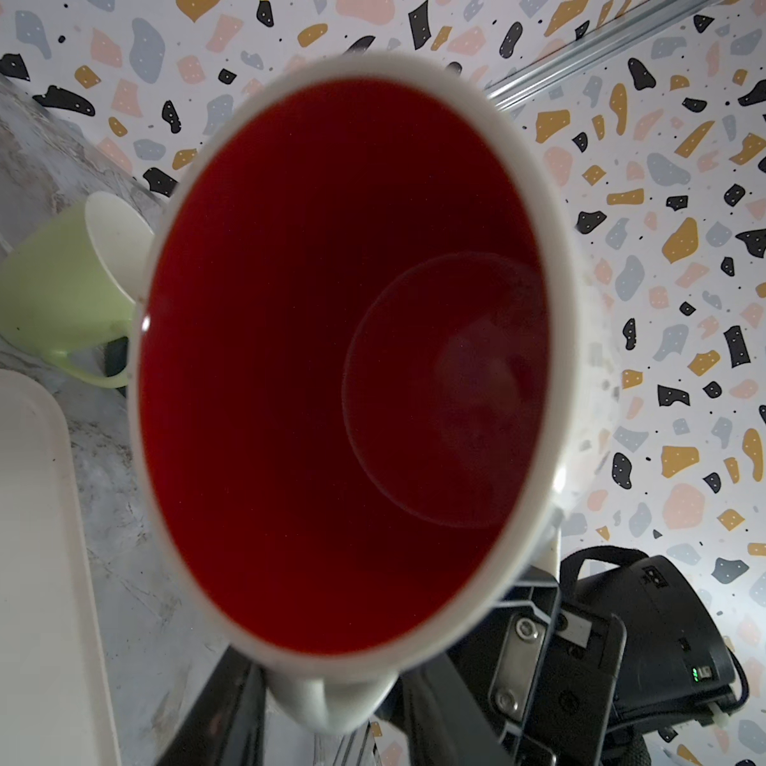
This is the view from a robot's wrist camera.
If the handle at (59, 357) were slid left in the camera's view with the gripper held still, would the two get closer?
Answer: No.
In the camera image, does the handle at (59, 357) fail to be on the gripper's left?
Answer: No.
